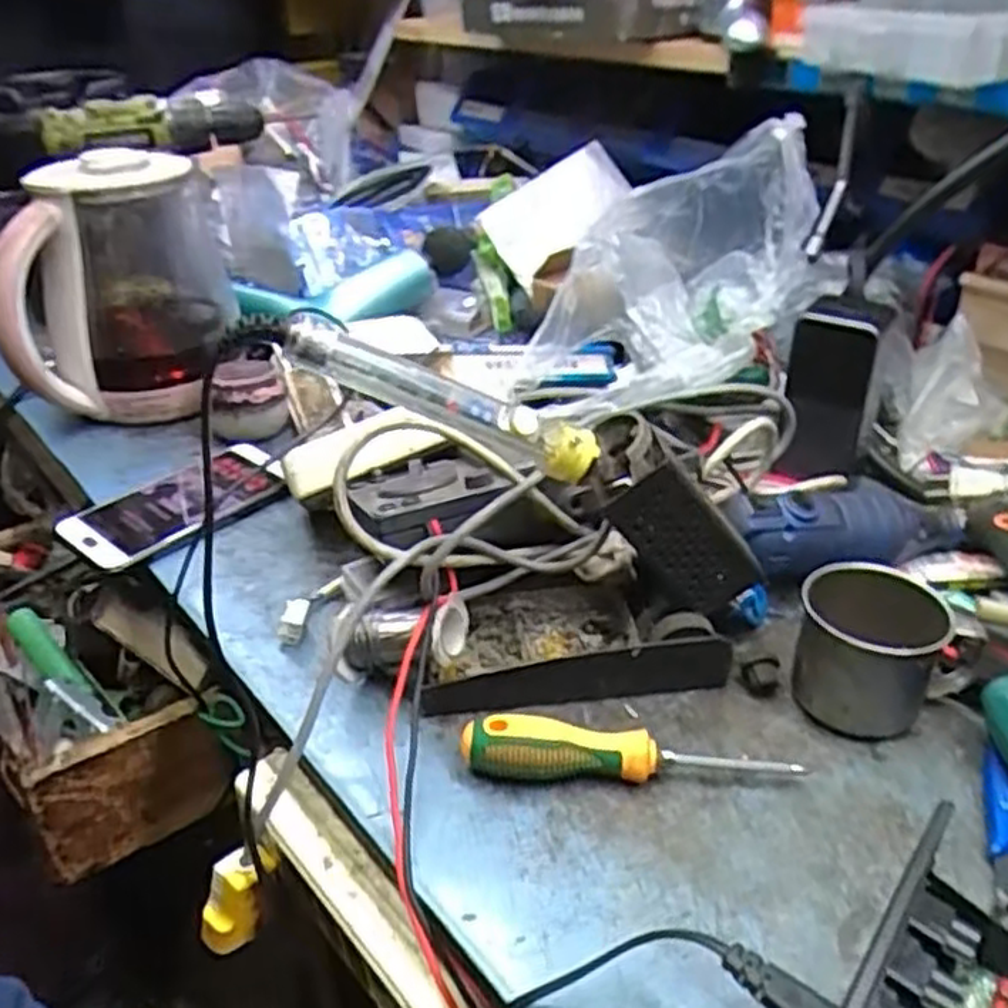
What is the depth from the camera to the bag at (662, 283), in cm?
59.7
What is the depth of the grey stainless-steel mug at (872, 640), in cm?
45.3
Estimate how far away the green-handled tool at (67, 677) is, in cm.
62.0
